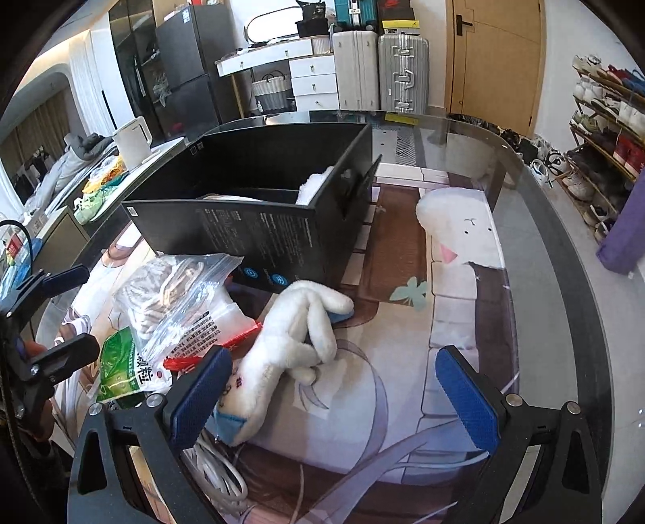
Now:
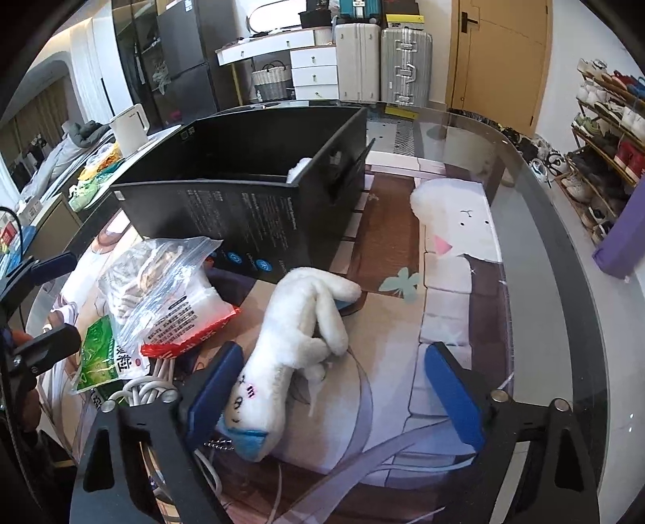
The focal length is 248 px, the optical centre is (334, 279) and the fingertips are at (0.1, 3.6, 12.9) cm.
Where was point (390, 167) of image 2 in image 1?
[395, 178]
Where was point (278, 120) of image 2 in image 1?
[286, 137]
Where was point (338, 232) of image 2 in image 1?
[349, 245]
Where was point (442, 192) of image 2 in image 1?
[446, 201]
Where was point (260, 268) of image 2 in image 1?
[276, 283]
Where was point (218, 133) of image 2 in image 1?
[226, 149]
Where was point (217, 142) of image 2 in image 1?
[225, 158]
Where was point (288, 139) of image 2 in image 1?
[297, 155]
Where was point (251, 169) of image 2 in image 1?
[260, 183]
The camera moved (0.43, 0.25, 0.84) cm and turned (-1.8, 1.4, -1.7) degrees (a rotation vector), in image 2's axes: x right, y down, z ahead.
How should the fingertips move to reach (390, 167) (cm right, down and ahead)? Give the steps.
Match in image 1: (395, 178)
Lens distortion: small
Corrected for the turn = (395, 178) rotated by (1.8, -1.4, 1.7) degrees = (392, 171)
Disparity in y = 171 - 167 = 4 px, too small to triangulate
Depth: about 23.2 cm
Right of the camera: about 5.7 cm
Down from the camera: about -11.5 cm
Offset = (right, down, depth) - fingertips = (5.7, -11.5, 23.2) - (0.1, 3.6, 12.9) = (5.6, -15.1, 10.3) cm
Between the fingers? no
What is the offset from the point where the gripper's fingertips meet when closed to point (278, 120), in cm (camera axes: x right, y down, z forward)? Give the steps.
Match in image 1: (286, 137)
Lens distortion: too large to triangulate
Depth: about 17.3 cm
Right of the camera: about -4.7 cm
Down from the camera: about -13.3 cm
Offset = (right, down, depth) - fingertips = (-4.7, -13.3, 17.3) - (0.1, 3.6, 12.9) = (-4.8, -16.9, 4.4) cm
Between the fingers? no
